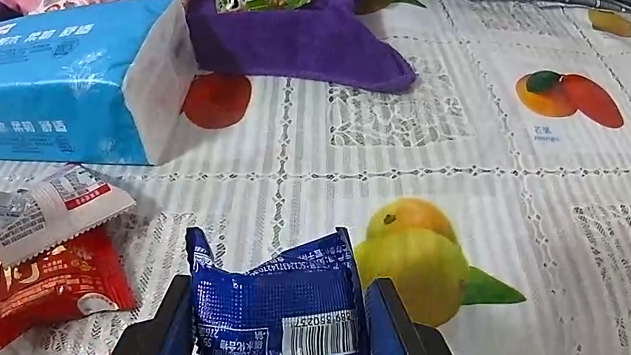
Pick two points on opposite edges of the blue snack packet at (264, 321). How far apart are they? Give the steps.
Physical size: about 4.4 cm
Edges: (194, 322), (366, 321)
Size in pixels = sqrt((366 - 194)^2 + (322 - 321)^2) = 172 px
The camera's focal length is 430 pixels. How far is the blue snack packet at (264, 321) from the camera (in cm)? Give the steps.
Depth = focal length * physical size / size in pixels = 430 * 4.4 / 172 = 11.0 cm
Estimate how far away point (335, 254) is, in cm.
11.4
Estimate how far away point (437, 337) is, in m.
0.086
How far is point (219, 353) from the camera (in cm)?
10.0
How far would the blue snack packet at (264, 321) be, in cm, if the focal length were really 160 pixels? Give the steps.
Depth = focal length * physical size / size in pixels = 160 * 4.4 / 172 = 4.1 cm
